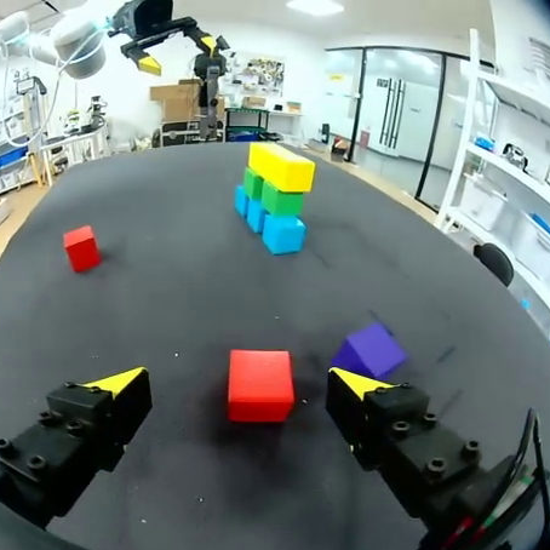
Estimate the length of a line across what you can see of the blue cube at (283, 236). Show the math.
Real size ≈ 3.6 cm
Edge pixels: (283, 254), (285, 216)
Size in pixels = √((285 - 283)² + (254 - 216)²) = 38 px
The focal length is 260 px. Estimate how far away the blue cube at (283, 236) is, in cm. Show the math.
Depth = focal length · real size / size in pixels = 260 · 3.6 / 38 = 24.6 cm
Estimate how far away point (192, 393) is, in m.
0.137
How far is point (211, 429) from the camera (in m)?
0.121
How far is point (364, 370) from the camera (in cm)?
12.4
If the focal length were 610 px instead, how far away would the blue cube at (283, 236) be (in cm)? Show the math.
Depth = focal length · real size / size in pixels = 610 · 3.6 / 38 = 57.8 cm
